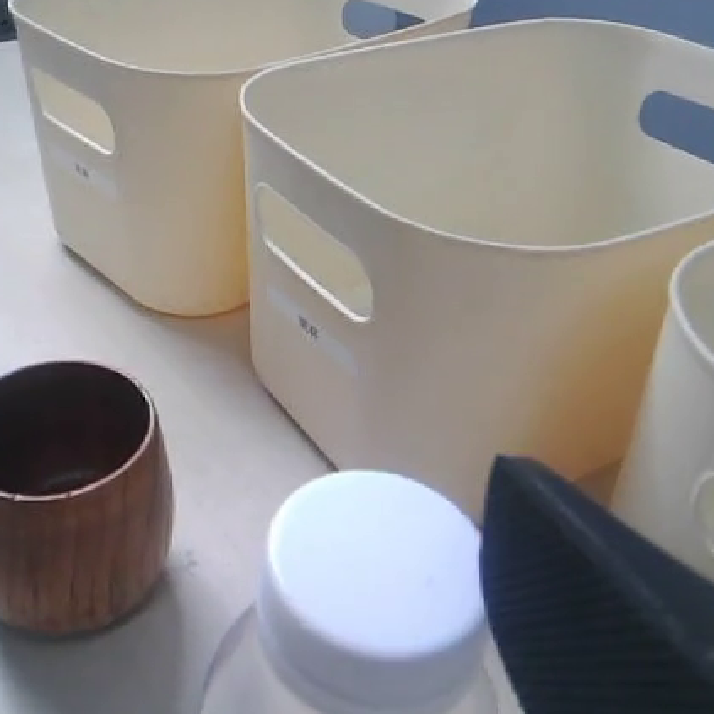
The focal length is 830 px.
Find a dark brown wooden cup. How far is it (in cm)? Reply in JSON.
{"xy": [64, 434], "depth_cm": 31.4}
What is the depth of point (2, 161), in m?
0.60
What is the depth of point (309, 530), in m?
0.14
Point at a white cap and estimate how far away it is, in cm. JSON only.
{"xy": [372, 616], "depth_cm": 12.8}
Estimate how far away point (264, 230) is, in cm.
34.5
